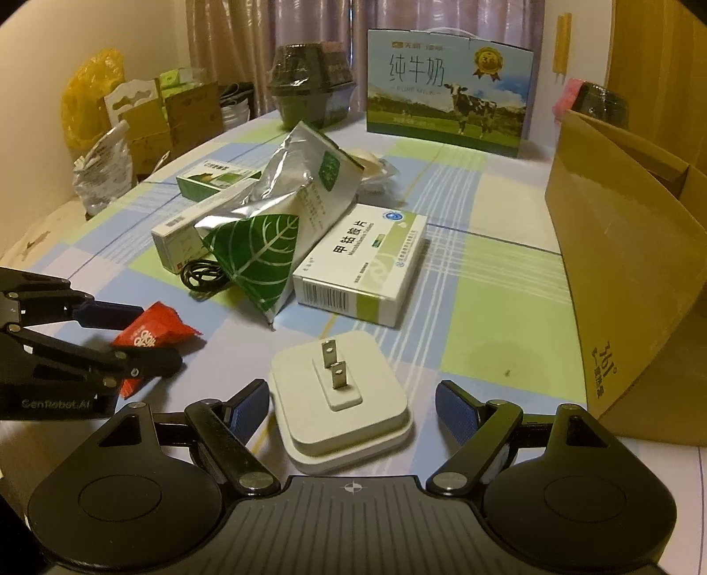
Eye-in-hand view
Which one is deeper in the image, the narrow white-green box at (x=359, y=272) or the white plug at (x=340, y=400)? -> narrow white-green box
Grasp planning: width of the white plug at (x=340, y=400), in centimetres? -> 5
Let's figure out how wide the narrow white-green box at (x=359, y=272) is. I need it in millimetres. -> 74
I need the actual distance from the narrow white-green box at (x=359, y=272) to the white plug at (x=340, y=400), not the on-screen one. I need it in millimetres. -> 110
